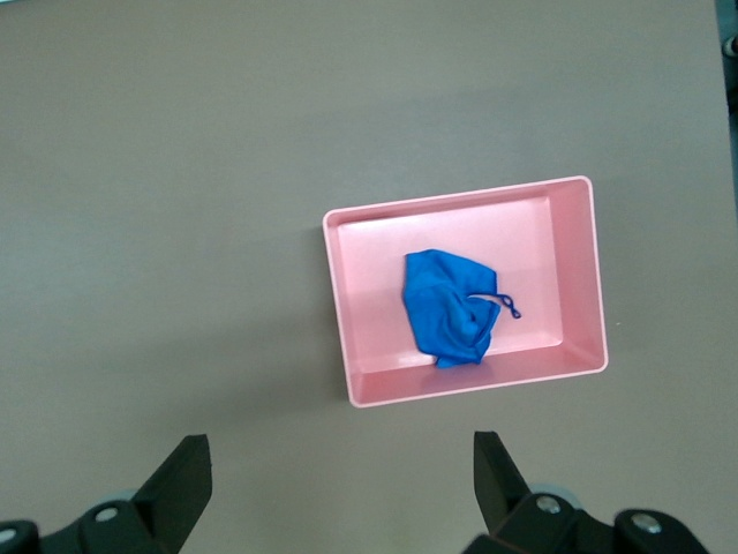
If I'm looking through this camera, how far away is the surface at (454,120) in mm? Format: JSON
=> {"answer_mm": 606}
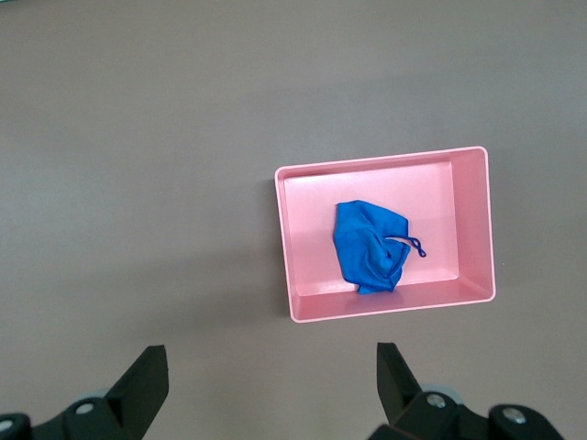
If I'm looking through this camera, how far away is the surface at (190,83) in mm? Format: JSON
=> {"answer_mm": 608}
